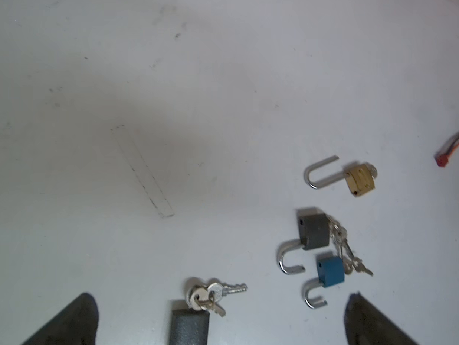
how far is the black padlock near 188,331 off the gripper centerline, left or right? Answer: Left: 26 millimetres
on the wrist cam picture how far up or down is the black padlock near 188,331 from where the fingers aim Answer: Down: 113 millimetres
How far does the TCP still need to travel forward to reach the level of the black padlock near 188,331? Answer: 63 millimetres
